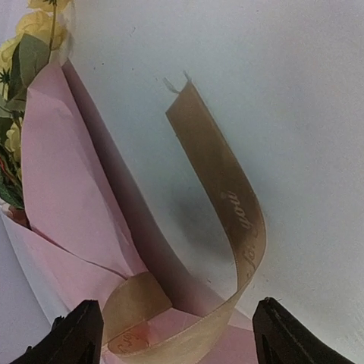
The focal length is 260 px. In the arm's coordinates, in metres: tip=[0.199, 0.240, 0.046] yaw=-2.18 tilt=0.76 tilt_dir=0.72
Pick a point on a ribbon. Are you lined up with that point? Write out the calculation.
Ribbon: at (232, 205)
Spot straight below the gripper: (246, 260)
Offset right in the picture ≈ -0.012 m
Offset up in the picture ≈ 0.028 m
Picture right, in the arm's axes = (cos(yaw), sin(yaw)) = (cos(-2.18), sin(-2.18)) = (-0.572, -0.820)
Picture up, in the arm's axes = (-sin(yaw), cos(yaw)) = (0.820, -0.572)
Move = offset right × picture right + offset up × picture up = -0.012 × (-0.572, -0.820) + 0.028 × (0.820, -0.572) = (0.030, -0.006) m
Goal = tip + move = (0.199, 0.240) + (0.030, -0.006) = (0.229, 0.234) m
Length of the move = √(0.030² + (-0.006)²) = 0.031 m
Lined up (within 0.02 m)? 0.031 ≥ 0.02, so no
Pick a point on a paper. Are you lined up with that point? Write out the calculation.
Paper: at (69, 190)
Spot straight below the gripper: (246, 260)
Offset right in the picture ≈ -0.120 m
Offset up in the picture ≈ 0.021 m
Picture right, in the arm's axes = (cos(yaw), sin(yaw)) = (cos(-2.18), sin(-2.18)) = (-0.572, -0.820)
Picture up, in the arm's axes = (-sin(yaw), cos(yaw)) = (0.820, -0.572)
Move = offset right × picture right + offset up × picture up = -0.120 × (-0.572, -0.820) + 0.021 × (0.820, -0.572) = (0.086, 0.086) m
Goal = tip + move = (0.199, 0.240) + (0.086, 0.086) = (0.285, 0.326) m
Length of the move = √(0.086² + 0.086²) = 0.122 m
Lined up (within 0.02 m)? 0.122 ≥ 0.02, so no
